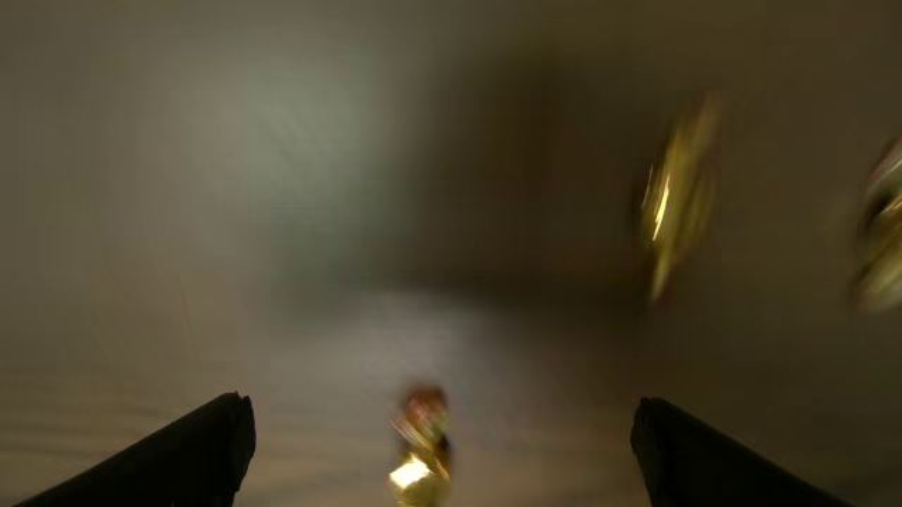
Input: How far should you strafe to line up with the gold candy seen at (420, 449)?
Output: left 0.01 meters
Input: remaining TCP advance to the gold candy seen at (420, 449)?
Output: 0.04 meters
Input: For alignment with the gold candy seen at (420, 449), how much vertical motion in the tool frame does the gripper need?
Output: down 0.07 meters
